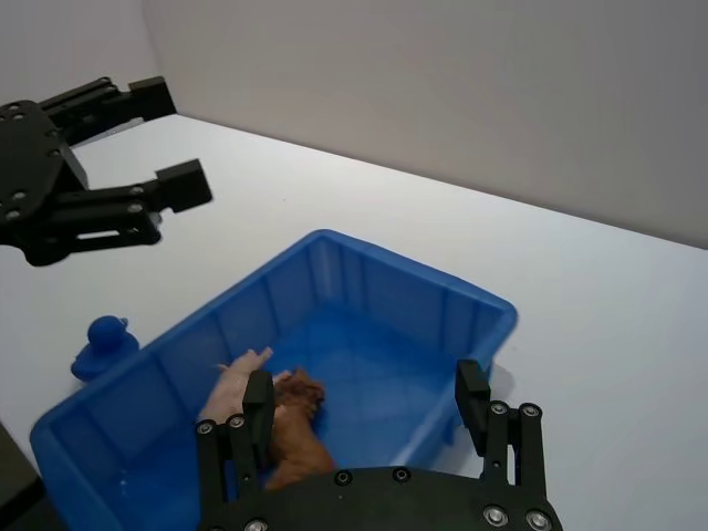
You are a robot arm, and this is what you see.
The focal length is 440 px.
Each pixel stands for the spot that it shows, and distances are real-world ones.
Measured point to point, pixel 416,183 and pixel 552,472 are 38.5 cm apart.
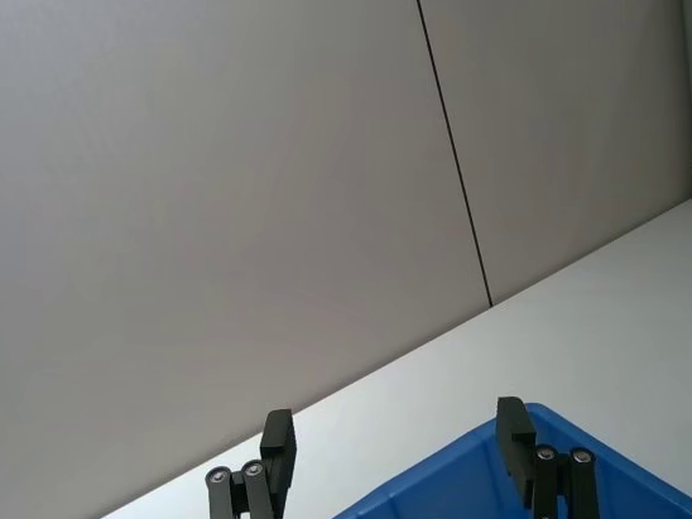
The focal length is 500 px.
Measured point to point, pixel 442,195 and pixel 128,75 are 35.7 cm apart.
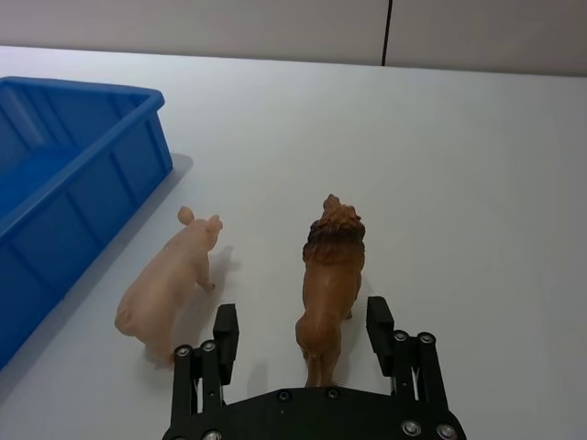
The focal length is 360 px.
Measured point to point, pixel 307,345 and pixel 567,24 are 47.9 cm apart.
